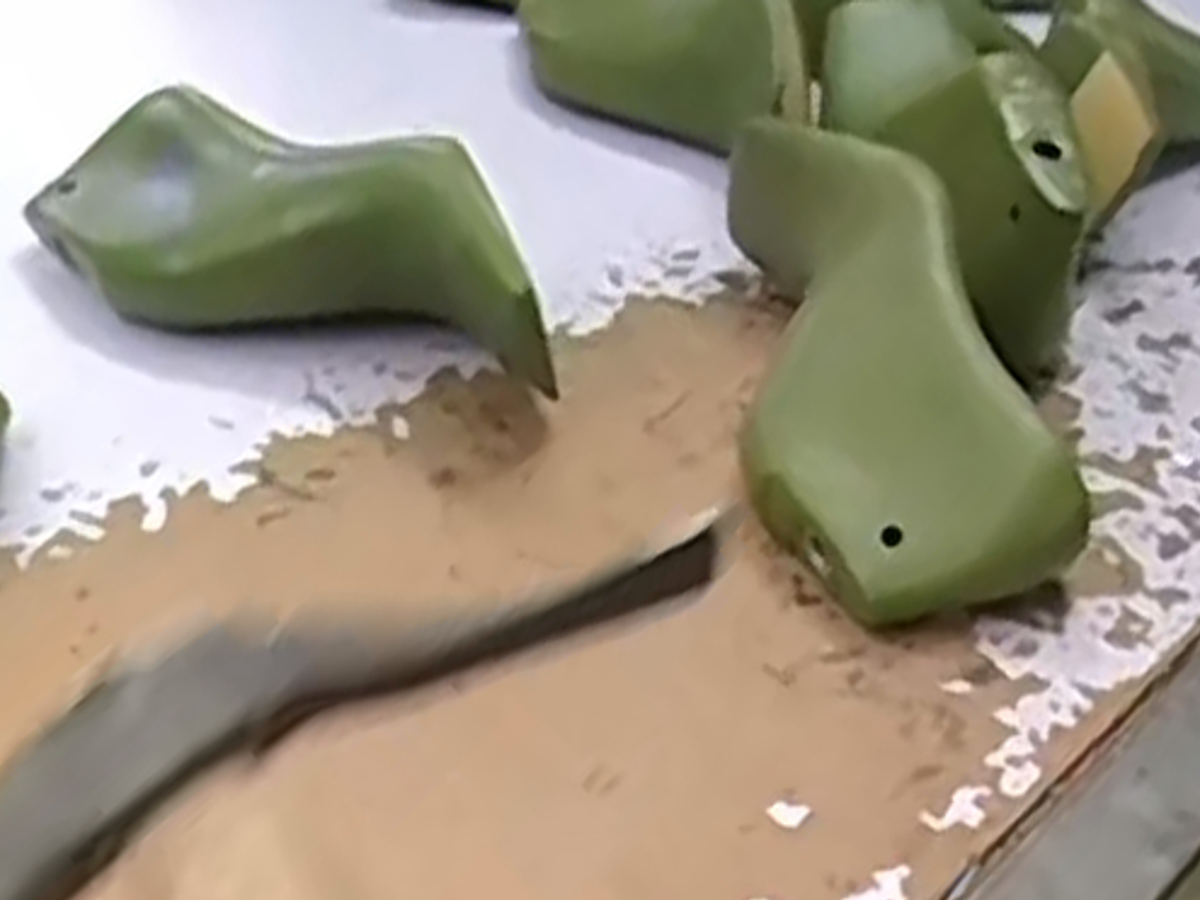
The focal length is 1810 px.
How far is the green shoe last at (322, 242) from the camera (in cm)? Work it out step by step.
Opposite edges: (23, 212), (541, 306)
Real size ≈ 18.2 cm
Apparent size = √((541 - 23)² + (306 - 212)²) = 526 px
Depth = focal length · real size / apparent size = 1810 · 18.2 / 526 = 62.6 cm
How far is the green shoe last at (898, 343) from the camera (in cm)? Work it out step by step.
Opposite edges: (749, 121), (985, 602)
Real size ≈ 17.9 cm
Apparent size = √((985 - 749)² + (602 - 121)²) = 536 px
Depth = focal length · real size / apparent size = 1810 · 17.9 / 536 = 60.4 cm
